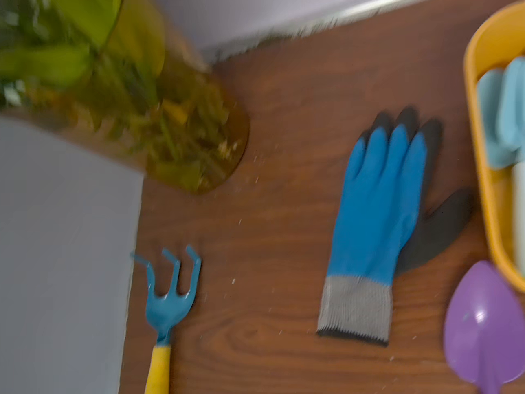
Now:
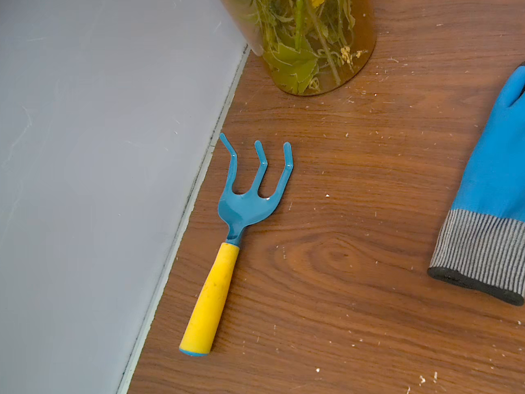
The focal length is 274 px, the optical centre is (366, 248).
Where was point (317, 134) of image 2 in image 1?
[216, 226]
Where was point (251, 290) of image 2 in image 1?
[188, 379]
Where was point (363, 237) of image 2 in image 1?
[267, 313]
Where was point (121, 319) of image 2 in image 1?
out of view
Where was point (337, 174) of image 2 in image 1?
[238, 261]
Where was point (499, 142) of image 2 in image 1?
[352, 211]
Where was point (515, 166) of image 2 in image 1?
[366, 230]
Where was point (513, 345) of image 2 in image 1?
[389, 377]
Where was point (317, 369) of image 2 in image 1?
out of view
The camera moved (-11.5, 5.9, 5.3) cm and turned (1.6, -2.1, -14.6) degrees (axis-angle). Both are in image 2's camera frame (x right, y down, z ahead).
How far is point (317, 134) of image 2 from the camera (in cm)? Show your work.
Match in image 1: (216, 226)
Lens distortion: small, but non-square pixels can throw off triangulation
Depth by eye ≈ 31.9 cm
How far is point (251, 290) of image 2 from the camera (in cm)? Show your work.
Match in image 1: (188, 379)
Lens distortion: small, but non-square pixels can throw off triangulation
Depth by eye ≈ 27.8 cm
